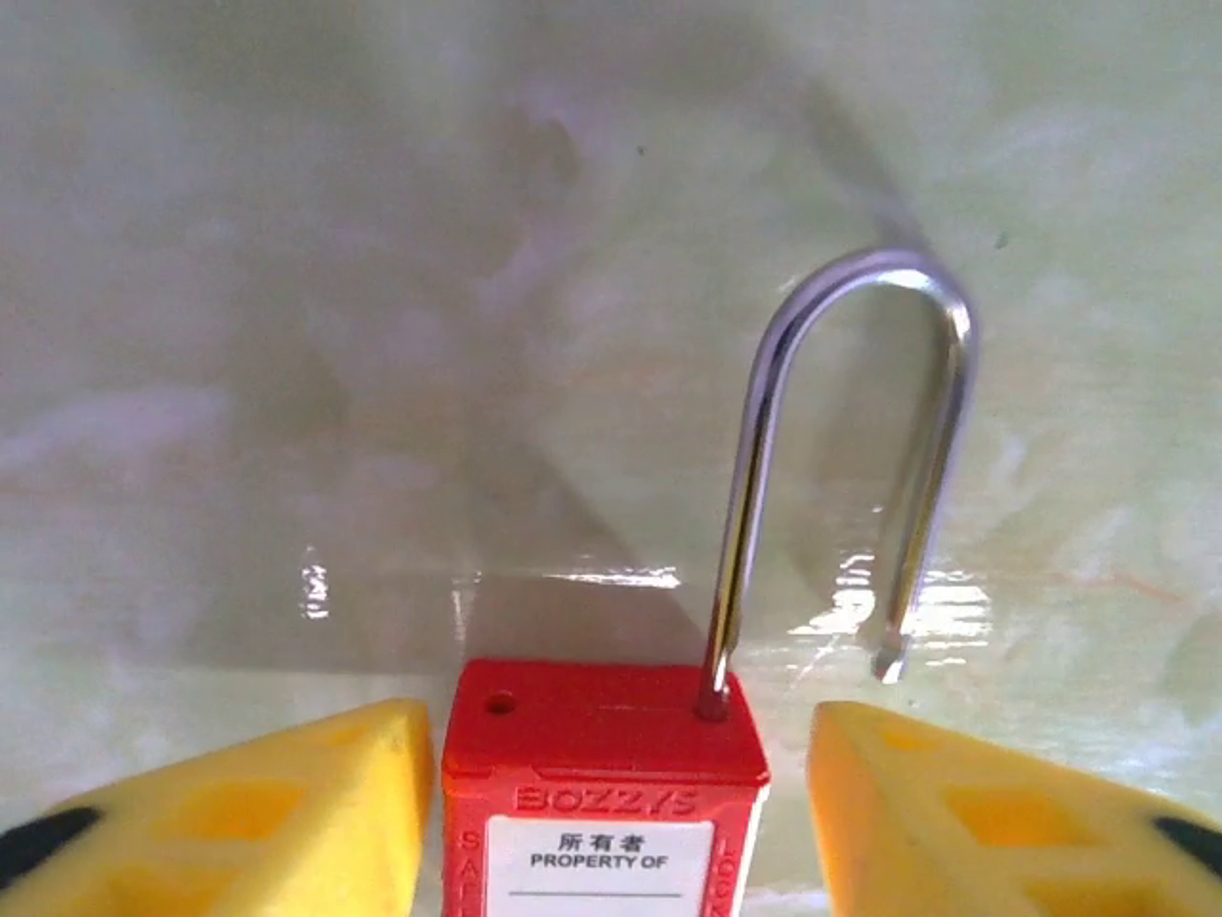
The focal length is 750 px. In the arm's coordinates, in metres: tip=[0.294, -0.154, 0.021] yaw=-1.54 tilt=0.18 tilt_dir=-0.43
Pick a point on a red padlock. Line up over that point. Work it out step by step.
Red padlock: at (610, 841)
Where the gripper would land: (619, 692)
Error right in the image ≈ -0.001 m
Error up in the image ≈ -0.013 m
Image right, in the arm's axes = (cos(yaw), sin(yaw)) = (cos(-1.54), sin(-1.54)) = (0.031, -1.000)
Image up, in the arm's axes = (-sin(yaw), cos(yaw)) = (1.000, 0.031)
Move = error right · image right + error up · image up = -0.001 · (0.031, -1.000) + (-0.013) · (1.000, 0.031) = (-0.013, 0.001) m
Target = tip + move = (0.294, -0.154) + (-0.013, 0.001) = (0.281, -0.153) m
Distance to move = √((-0.013)² + 0.001²) = 0.013 m
Lined up already (within 0.02 m)? 0.013 < 0.02, so yes
